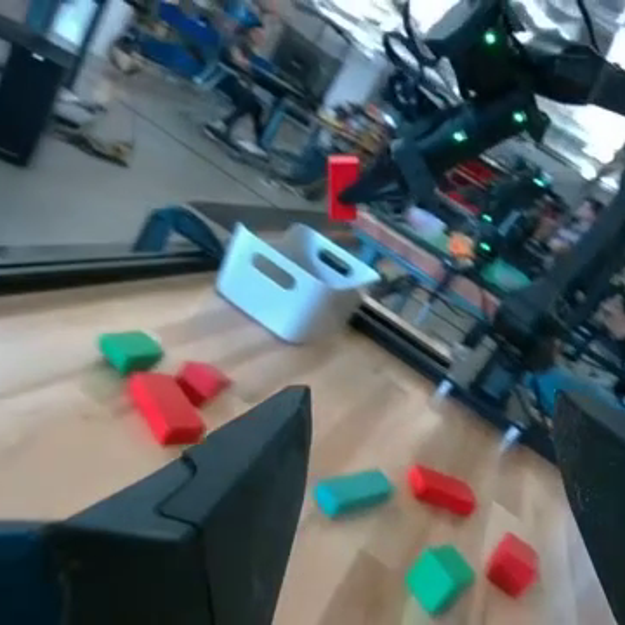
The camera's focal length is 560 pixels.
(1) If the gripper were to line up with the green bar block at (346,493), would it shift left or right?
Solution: My answer: left.
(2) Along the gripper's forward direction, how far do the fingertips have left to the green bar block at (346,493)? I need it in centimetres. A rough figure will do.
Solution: 25 centimetres ahead.
